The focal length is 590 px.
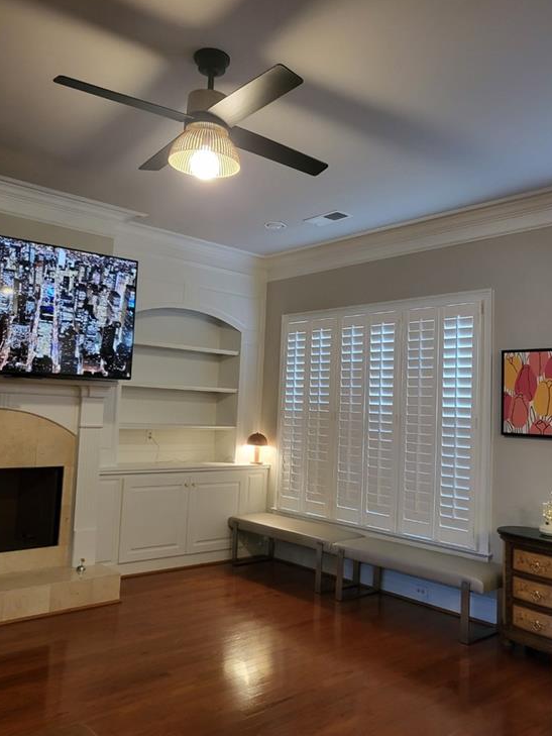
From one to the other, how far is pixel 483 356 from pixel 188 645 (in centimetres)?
290

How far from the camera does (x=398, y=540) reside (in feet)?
16.0

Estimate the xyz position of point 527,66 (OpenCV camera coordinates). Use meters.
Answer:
(1.15, -1.38, 2.68)

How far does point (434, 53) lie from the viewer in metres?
2.61

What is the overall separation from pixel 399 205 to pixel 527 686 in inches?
130

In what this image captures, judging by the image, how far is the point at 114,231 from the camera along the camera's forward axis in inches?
201

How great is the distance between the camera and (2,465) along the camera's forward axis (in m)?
4.40

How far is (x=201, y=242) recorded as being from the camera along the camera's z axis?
5.73 m

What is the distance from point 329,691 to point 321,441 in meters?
2.64

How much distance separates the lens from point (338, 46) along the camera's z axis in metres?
2.60

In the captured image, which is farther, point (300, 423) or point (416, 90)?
point (300, 423)

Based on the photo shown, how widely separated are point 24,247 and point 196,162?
228 cm

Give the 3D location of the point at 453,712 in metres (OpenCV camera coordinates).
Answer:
(0.90, 1.74, 2.98)

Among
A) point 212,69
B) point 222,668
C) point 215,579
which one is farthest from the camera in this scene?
point 215,579

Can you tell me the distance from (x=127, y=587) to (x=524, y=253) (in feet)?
13.3

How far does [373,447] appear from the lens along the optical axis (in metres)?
5.13

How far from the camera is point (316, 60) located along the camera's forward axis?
8.85 ft

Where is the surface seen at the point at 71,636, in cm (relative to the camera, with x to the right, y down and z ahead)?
(-131, 171, 378)

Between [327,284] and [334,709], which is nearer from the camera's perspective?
[334,709]

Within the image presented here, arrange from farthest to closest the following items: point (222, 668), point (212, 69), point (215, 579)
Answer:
1. point (215, 579)
2. point (222, 668)
3. point (212, 69)

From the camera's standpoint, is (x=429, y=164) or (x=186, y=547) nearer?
(x=429, y=164)

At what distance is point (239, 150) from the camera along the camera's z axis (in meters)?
3.69

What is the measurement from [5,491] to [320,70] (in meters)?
3.77
